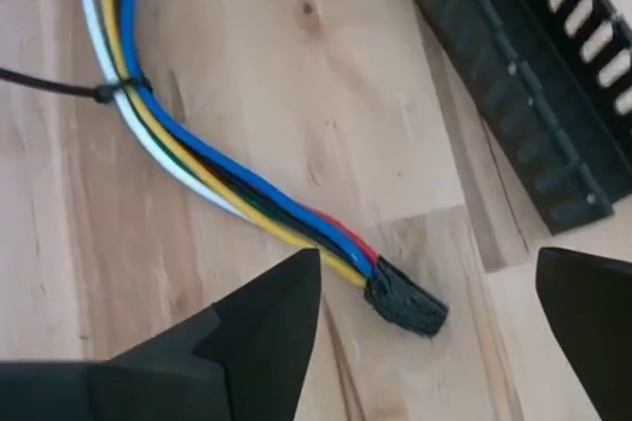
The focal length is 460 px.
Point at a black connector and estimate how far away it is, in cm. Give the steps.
Pixel: (404, 303)
Edges: (370, 277), (439, 329)
Size in pixels = √((439 - 370)² + (329 - 277)²) = 86 px
True size ≈ 3.6 cm
Depth = focal length × true size / size in pixels = 460 × 3.6 / 86 = 19.3 cm
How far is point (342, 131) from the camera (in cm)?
21.2
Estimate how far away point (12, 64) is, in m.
0.216
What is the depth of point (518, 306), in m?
0.197
